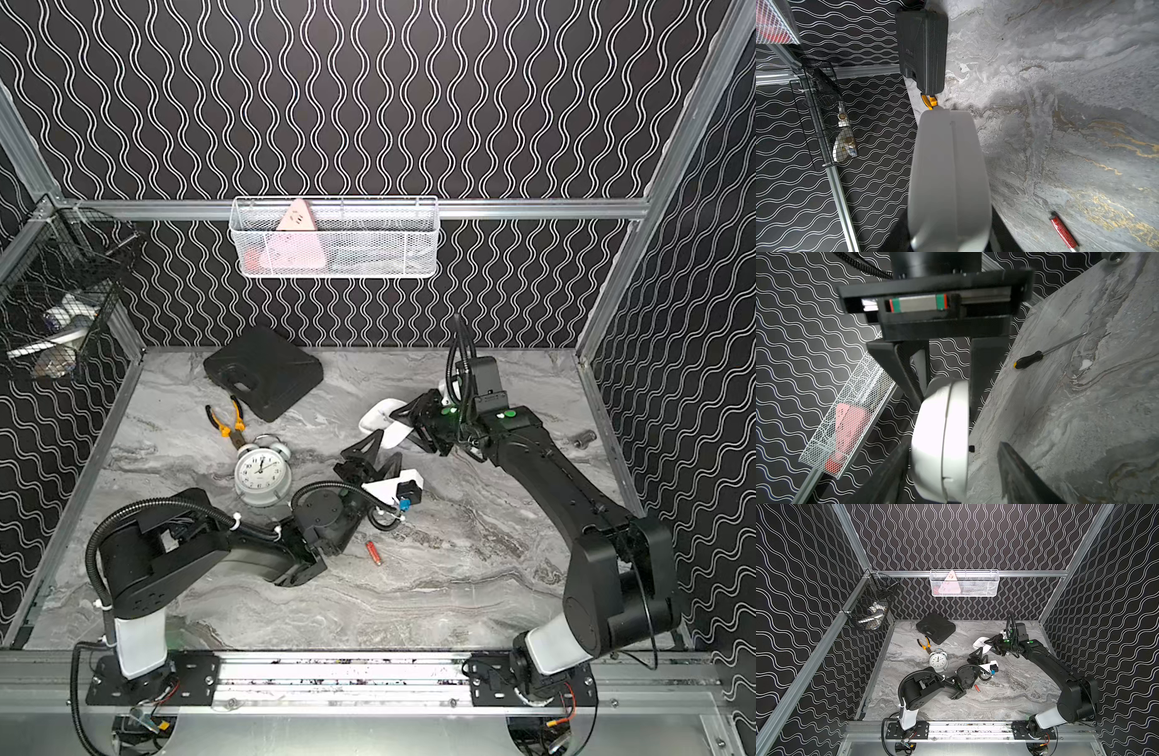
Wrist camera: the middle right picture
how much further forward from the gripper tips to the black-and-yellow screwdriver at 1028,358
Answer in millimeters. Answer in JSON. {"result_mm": 299}
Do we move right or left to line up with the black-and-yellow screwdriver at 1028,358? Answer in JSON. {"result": "right"}
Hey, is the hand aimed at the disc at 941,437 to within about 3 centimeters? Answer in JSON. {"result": true}
